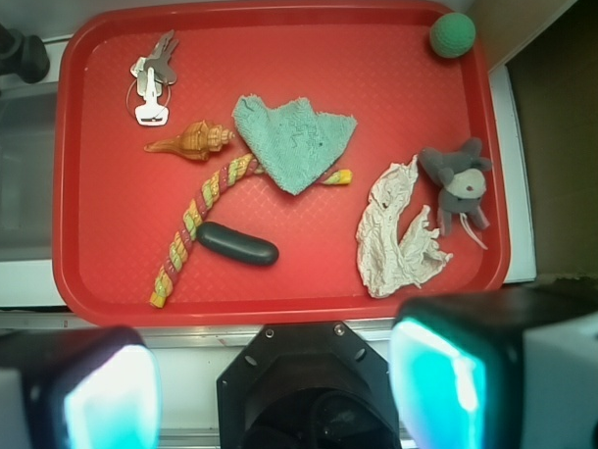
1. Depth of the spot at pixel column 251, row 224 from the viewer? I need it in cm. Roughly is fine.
The camera is 31 centimetres from the spot at pixel column 251, row 224.
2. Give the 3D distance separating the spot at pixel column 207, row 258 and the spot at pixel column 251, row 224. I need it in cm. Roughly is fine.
Approximately 5 centimetres.
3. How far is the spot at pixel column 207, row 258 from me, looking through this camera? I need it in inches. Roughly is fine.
The depth is 12 inches.
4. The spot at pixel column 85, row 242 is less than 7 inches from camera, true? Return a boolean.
False
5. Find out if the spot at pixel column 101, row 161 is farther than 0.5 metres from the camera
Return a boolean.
False
